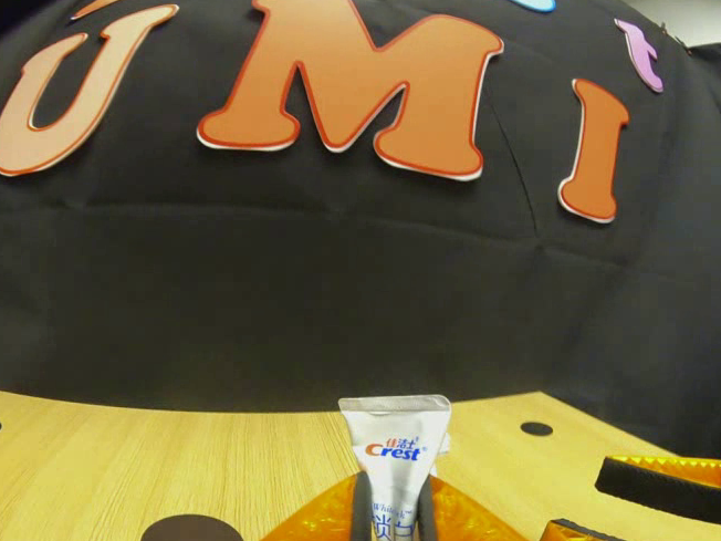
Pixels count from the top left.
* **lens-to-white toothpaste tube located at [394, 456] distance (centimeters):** 12.2
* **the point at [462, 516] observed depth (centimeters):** 8.5
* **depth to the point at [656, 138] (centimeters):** 57.8
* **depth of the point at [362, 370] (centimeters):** 49.8
